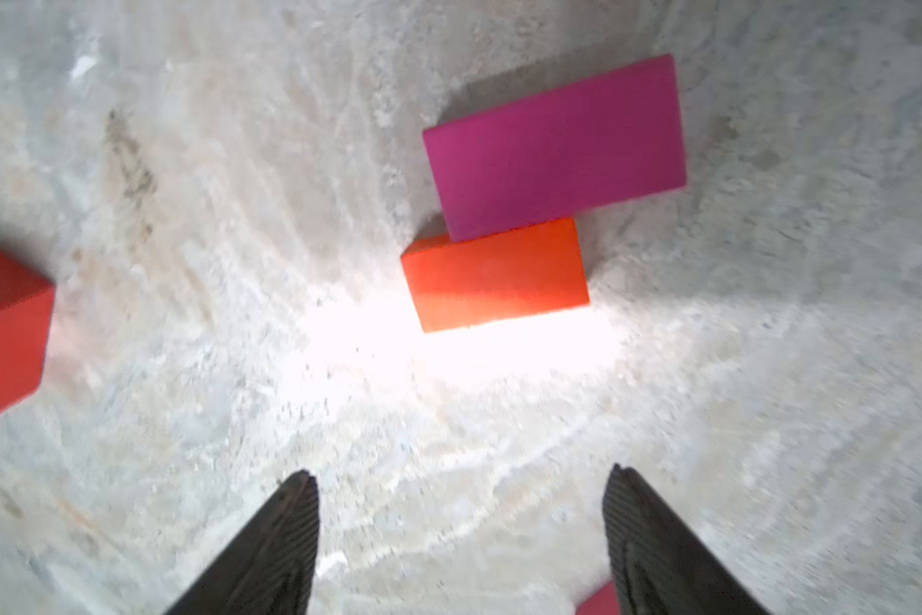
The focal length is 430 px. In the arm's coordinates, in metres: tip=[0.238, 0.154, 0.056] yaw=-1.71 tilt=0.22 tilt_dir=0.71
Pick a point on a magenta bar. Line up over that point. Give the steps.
Magenta bar: at (558, 146)
Spot straight below the gripper: (488, 370)
Offset right in the picture ≈ 0.018 m
Offset up in the picture ≈ 0.071 m
Picture right, in the arm's axes = (cos(yaw), sin(yaw)) = (cos(-1.71), sin(-1.71)) = (-0.139, -0.990)
Picture up, in the arm's axes = (-sin(yaw), cos(yaw)) = (0.990, -0.139)
Move = offset right × picture right + offset up × picture up = 0.018 × (-0.139, -0.990) + 0.071 × (0.990, -0.139) = (0.068, -0.028) m
Goal = tip + move = (0.238, 0.154) + (0.068, -0.028) = (0.306, 0.126) m
Distance to move = √(0.068² + (-0.028)²) = 0.074 m
Already lined up (within 0.02 m)? 0.074 ≥ 0.02, so no
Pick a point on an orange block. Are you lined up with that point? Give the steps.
Orange block: at (494, 274)
Spot straight below the gripper: (488, 370)
Offset right in the picture ≈ 0.003 m
Offset up in the picture ≈ 0.039 m
Picture right, in the arm's axes = (cos(yaw), sin(yaw)) = (cos(-1.71), sin(-1.71)) = (-0.139, -0.990)
Picture up, in the arm's axes = (-sin(yaw), cos(yaw)) = (0.990, -0.139)
Move = offset right × picture right + offset up × picture up = 0.003 × (-0.139, -0.990) + 0.039 × (0.990, -0.139) = (0.038, -0.008) m
Goal = tip + move = (0.238, 0.154) + (0.038, -0.008) = (0.276, 0.146) m
Distance to move = √(0.038² + (-0.008)²) = 0.039 m
Lined up (within 0.02 m)? 0.039 ≥ 0.02, so no
